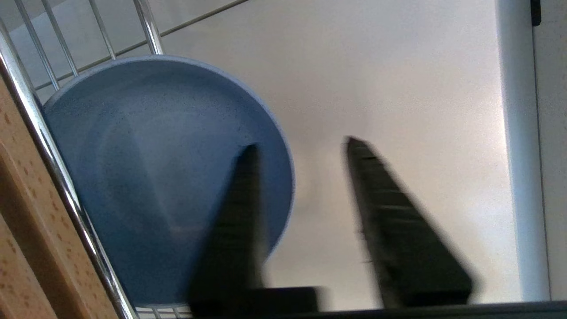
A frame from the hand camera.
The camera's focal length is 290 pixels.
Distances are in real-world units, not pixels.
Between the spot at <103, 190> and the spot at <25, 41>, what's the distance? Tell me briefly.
The distance is about 24.6 cm.
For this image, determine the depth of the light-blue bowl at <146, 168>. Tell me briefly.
Approximately 15.5 cm.
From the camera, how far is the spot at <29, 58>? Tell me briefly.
Maybe 29.2 cm.
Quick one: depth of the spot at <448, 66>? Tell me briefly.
Roughly 20.7 cm from the viewpoint.
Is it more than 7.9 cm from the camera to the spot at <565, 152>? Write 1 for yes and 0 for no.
1
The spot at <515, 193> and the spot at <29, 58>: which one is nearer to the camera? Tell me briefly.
Closer: the spot at <515, 193>
